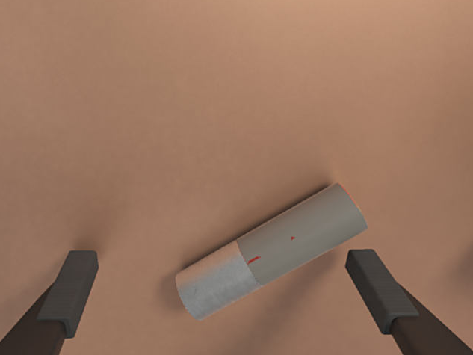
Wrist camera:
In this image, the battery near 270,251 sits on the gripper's right.
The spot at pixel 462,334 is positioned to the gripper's right.
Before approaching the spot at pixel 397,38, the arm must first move 5.1cm right and 7.2cm up.
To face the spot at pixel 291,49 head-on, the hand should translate 1.9cm right and 6.9cm up.
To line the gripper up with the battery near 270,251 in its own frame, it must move 0.9cm up.
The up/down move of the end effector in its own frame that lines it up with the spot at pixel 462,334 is 6.4cm down.
